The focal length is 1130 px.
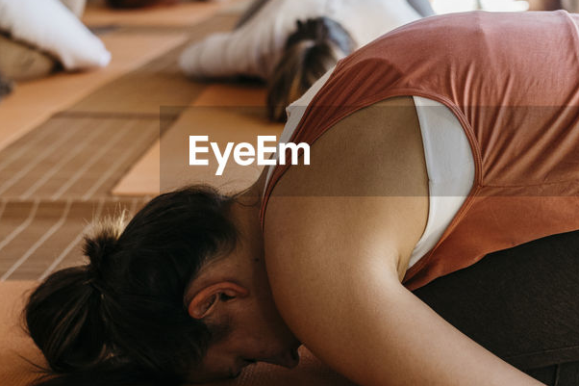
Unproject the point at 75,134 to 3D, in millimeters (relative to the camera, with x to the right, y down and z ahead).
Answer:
(-644, -178, 3443)

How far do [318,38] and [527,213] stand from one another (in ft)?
6.24

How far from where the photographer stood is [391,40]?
134 cm

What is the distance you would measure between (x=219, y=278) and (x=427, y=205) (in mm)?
301

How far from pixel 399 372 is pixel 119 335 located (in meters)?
0.40

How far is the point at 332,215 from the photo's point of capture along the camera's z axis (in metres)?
1.24

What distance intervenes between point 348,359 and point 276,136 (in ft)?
6.44

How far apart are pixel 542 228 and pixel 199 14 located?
16.9ft

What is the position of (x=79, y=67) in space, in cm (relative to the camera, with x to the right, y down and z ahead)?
(-82, -49, 446)

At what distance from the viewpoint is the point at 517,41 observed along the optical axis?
1318mm

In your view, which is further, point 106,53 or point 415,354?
point 106,53

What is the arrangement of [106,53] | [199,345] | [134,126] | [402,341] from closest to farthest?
[402,341]
[199,345]
[134,126]
[106,53]

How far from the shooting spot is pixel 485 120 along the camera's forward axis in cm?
129

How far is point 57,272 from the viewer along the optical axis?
1.57 meters

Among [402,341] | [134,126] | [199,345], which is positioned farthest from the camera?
[134,126]

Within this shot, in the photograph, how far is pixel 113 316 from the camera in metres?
1.44

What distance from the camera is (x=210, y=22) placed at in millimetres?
6006

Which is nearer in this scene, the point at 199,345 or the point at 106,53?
the point at 199,345

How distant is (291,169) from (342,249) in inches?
5.6

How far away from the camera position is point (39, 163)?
10.1 ft

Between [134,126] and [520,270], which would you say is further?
[134,126]

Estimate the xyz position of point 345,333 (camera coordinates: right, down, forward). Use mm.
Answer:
(62, 154, 1247)

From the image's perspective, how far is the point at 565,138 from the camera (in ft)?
4.30
